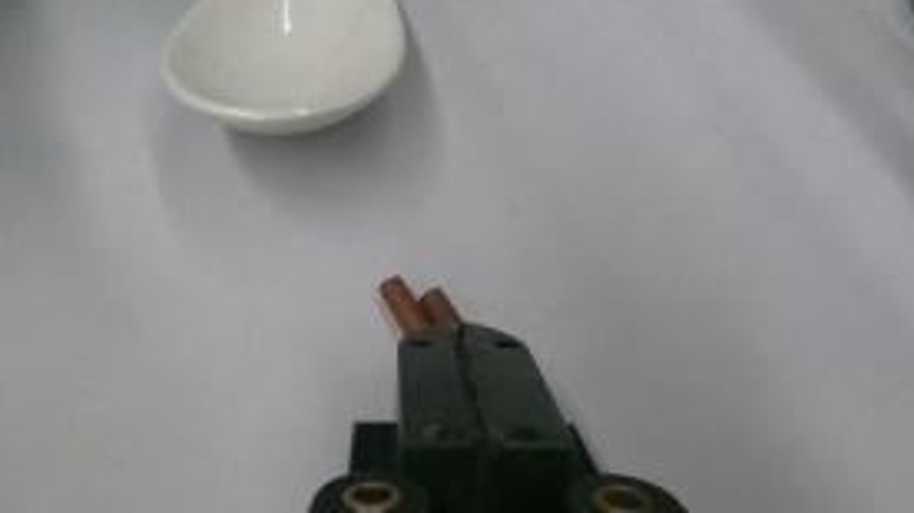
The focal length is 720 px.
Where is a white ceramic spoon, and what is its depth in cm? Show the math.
Position in the image: (283, 51)
Edge pixels: (177, 33), (402, 33)
Apparent span = 402 - 177 = 225 px
True span ~ 4.1 cm
Depth = focal length * true span / apparent span = 720 * 4.1 / 225 = 13.1 cm
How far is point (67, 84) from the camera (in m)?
0.147
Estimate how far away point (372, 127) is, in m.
0.140
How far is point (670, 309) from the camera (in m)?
0.123
